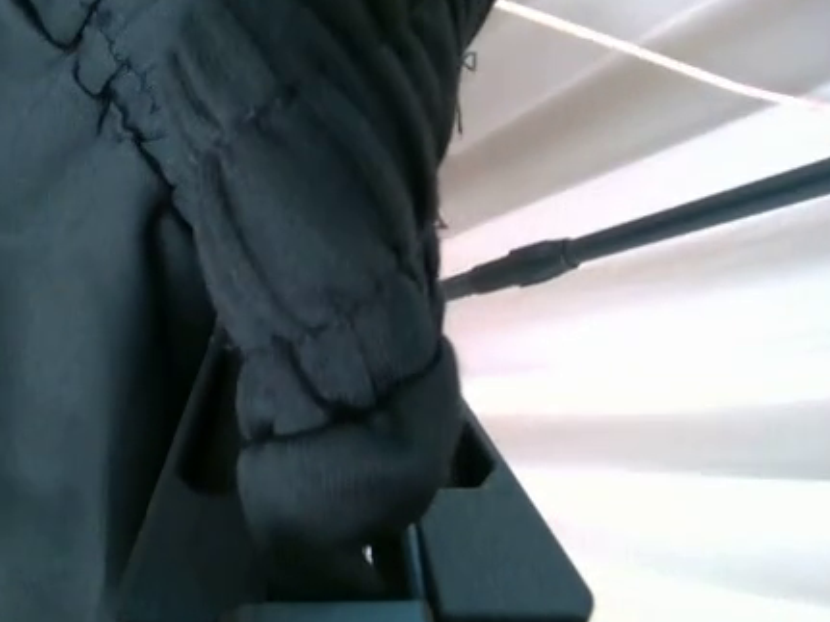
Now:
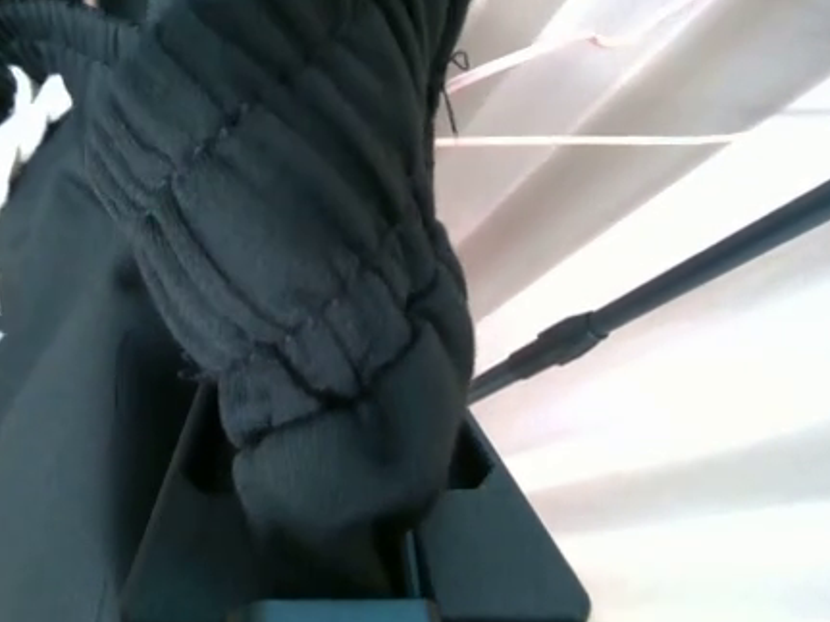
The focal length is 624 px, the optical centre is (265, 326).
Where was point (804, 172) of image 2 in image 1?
[805, 165]
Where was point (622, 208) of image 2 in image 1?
[620, 159]
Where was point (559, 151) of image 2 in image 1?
[579, 83]
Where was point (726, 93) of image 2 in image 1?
[765, 63]
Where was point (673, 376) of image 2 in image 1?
[606, 338]
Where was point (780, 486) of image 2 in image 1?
[662, 460]
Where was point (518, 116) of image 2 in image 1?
[552, 34]
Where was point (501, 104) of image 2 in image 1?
[538, 16]
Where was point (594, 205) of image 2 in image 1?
[594, 149]
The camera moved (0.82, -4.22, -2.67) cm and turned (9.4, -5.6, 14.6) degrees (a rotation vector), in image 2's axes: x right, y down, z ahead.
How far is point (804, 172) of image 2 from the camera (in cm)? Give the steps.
In image 1: (805, 165)
Lens distortion: too large to triangulate
Depth by eye ≈ 55.0 cm
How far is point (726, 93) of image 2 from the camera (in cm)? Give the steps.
In image 1: (765, 63)
Lens distortion: too large to triangulate
Depth by eye ≈ 57.6 cm
